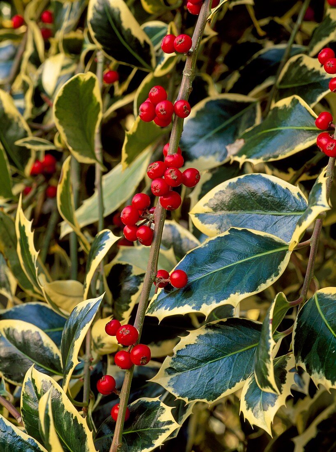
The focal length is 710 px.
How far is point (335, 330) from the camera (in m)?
0.312
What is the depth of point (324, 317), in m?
0.318
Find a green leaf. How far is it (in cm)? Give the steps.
Pixel: (224, 272)
Edge pixels: (146, 313), (285, 243)
Size in the image = √((285 - 146)² + (313 - 243)²) = 156 px
True size ≈ 7.2 cm
Distance = focal length · true size / size in the image = 710 · 7.2 / 156 = 32.8 cm
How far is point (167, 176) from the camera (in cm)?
31.7
